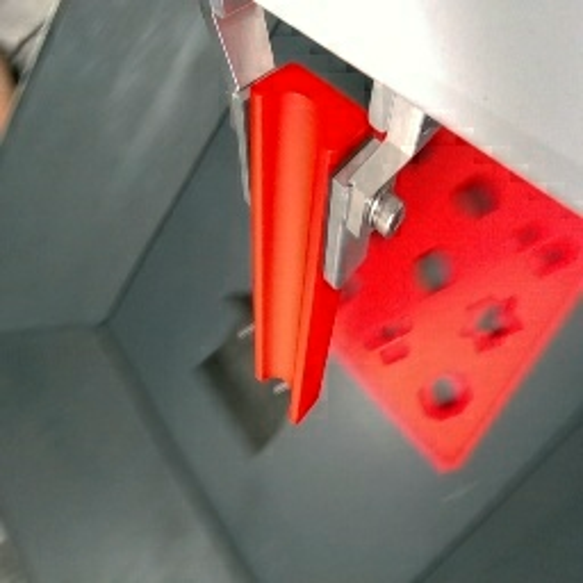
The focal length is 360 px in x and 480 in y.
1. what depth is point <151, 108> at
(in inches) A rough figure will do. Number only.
19
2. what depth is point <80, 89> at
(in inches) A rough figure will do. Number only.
18
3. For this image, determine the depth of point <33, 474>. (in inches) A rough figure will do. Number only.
19
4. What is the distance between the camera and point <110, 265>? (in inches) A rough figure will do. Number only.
21
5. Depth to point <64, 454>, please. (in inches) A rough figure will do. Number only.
20
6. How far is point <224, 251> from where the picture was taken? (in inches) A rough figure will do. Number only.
20
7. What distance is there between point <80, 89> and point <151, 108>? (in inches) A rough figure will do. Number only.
3
